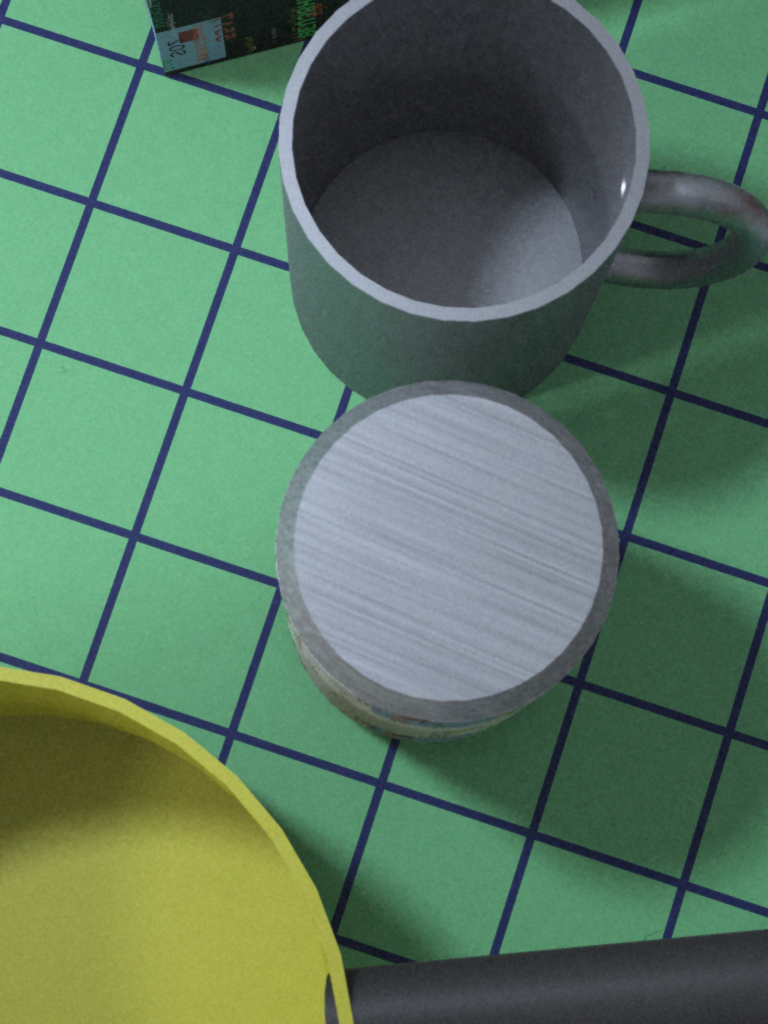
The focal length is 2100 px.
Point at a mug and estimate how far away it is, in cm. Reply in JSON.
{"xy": [476, 191], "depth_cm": 57.0}
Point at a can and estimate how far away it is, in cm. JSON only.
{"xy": [444, 558], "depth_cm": 44.7}
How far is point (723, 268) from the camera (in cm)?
52.2
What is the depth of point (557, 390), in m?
0.566
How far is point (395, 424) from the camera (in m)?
0.451
